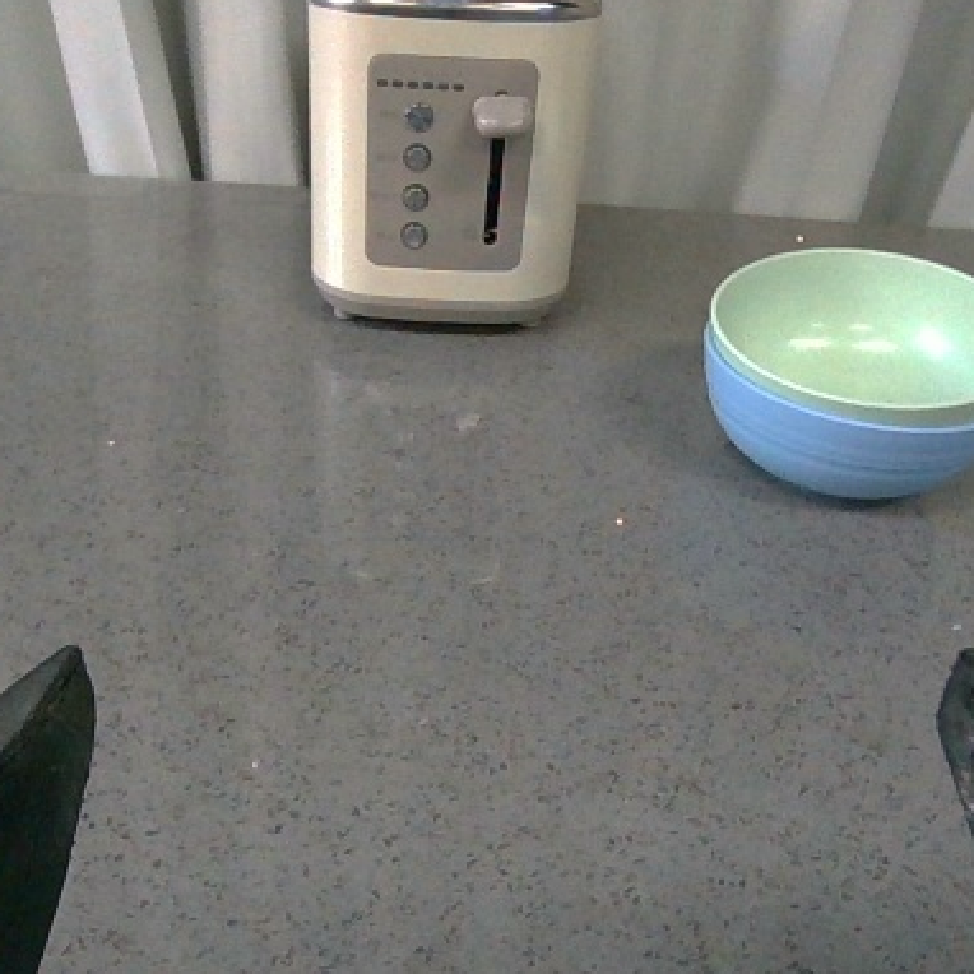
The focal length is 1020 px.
Q1. How far forward, along the gripper's axis, is the blue bowl seen at [847, 457] from the tips of the jaws? Reply in plain English.
A1. Close to 282 millimeters.

Q2. what's the forward distance to the toaster seen at [450, 47] from the fingertips along the gripper's axis
Reply in plain English.
A2. 447 millimeters ahead.

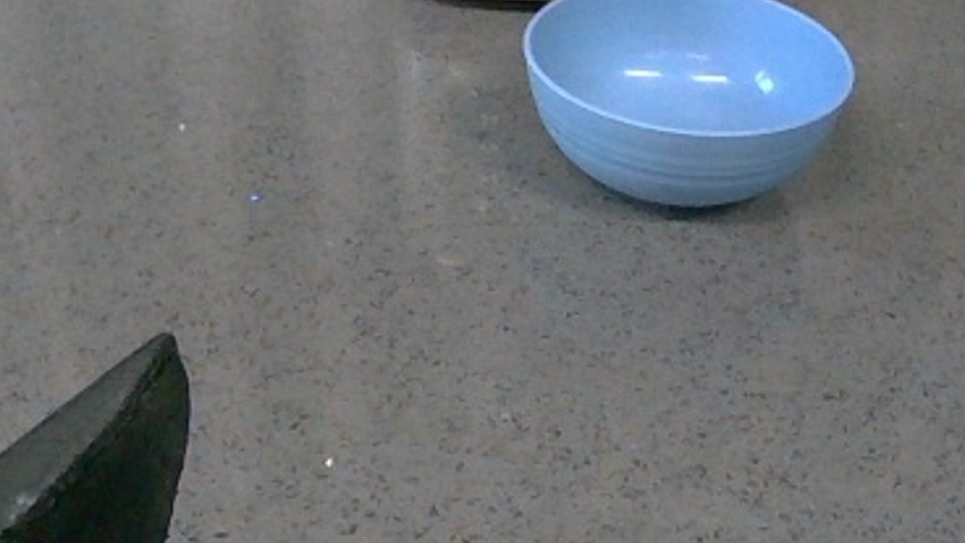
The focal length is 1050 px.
Q3. How far forward, along the gripper's axis, is the blue bowl seen at [688, 93] from the tips of the jaws? Reply in plain English.
A3. Close to 361 millimeters.

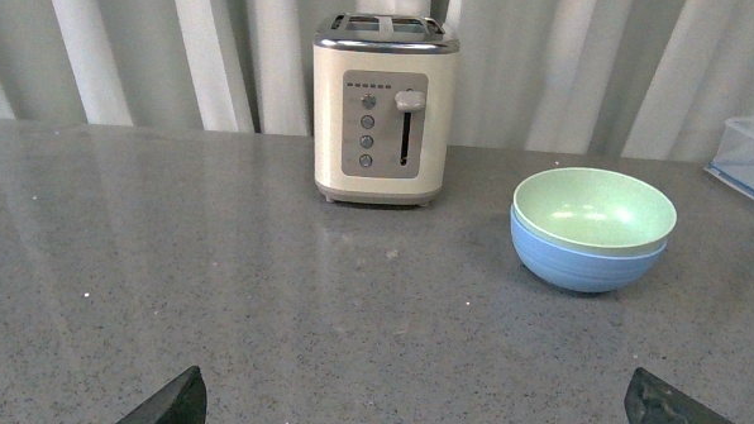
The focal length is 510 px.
Q4. How far forward, along the gripper's axis, is the toaster seen at [385, 68] from the tips of the jaws? Reply in plain English.
A4. Close to 446 millimeters.

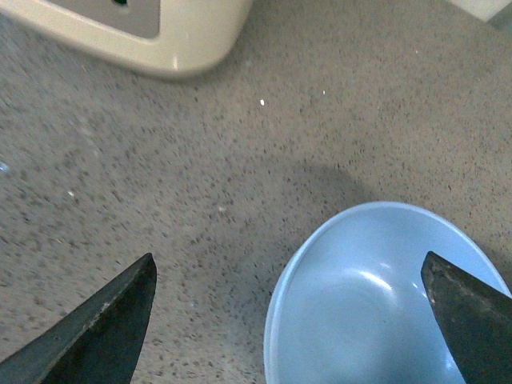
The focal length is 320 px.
Q5. How far forward, along the gripper's axis, is the blue bowl seen at [350, 320] from the tips of the jaws? Reply in plain English.
A5. Close to 43 millimeters.

